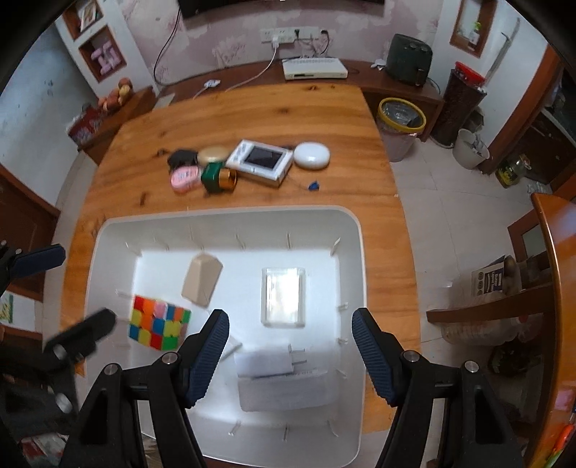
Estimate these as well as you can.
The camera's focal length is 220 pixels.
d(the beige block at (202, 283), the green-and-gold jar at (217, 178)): 14 cm
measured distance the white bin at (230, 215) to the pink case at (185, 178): 16 cm
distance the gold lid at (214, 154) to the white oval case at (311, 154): 15 cm
